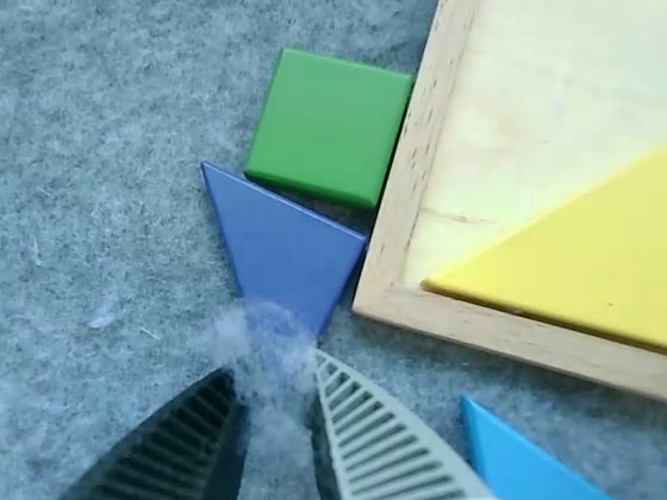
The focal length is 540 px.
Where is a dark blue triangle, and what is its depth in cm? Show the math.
Location: (284, 244)
Edge pixels: (241, 294), (286, 199)
Size in the image = √((286 - 241)² + (294 - 199)²) = 105 px
Real size ≈ 2.6 cm
Distance = focal length × real size / size in the image = 540 × 2.6 / 105 = 13.4 cm
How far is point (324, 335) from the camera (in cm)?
13.5
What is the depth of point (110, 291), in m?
0.142
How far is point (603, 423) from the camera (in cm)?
12.6
